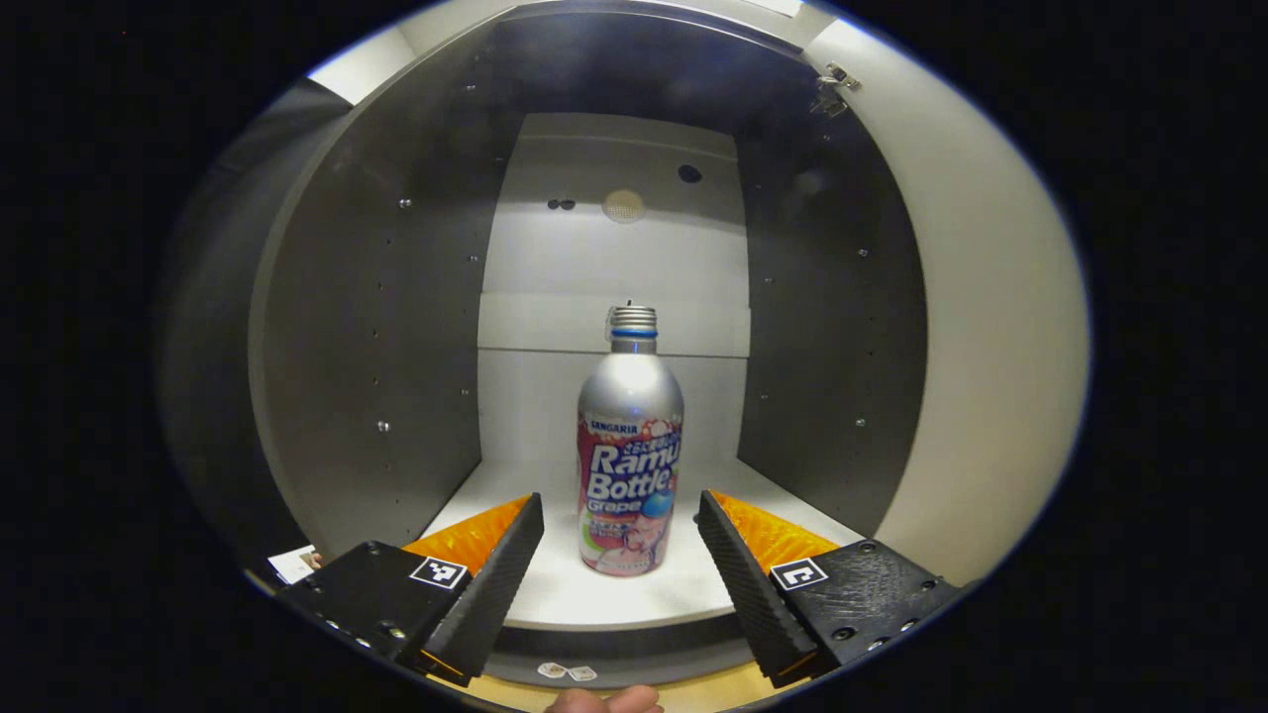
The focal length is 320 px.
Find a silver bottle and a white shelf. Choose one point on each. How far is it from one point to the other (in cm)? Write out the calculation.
Silver bottle: pixel (631, 455), depth ≈ 14.9 cm
White shelf: pixel (558, 592), depth ≈ 13.5 cm
Gap across the image ≈ 11.2 cm
Depth gap = 14.9 - 13.5 = 1.4 cm
Total distance = sqrt(gap across the image^2 + depth gap^2) = sqrt(11.2^2 + 1.4^2) = 11.3 cm
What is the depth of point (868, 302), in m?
0.193
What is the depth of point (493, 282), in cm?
32.2
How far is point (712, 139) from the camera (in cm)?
37.0
